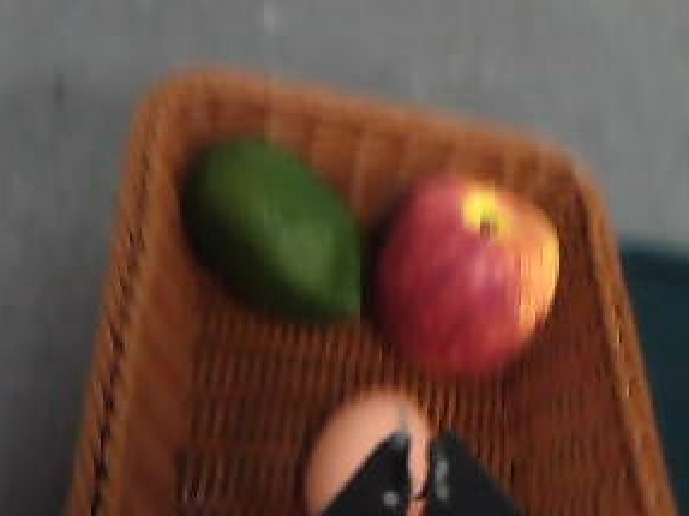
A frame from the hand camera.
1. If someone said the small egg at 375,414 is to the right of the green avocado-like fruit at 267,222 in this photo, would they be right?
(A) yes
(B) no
A
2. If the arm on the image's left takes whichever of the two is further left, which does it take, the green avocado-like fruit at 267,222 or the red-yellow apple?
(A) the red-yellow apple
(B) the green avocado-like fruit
B
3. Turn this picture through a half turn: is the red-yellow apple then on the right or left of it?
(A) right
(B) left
B
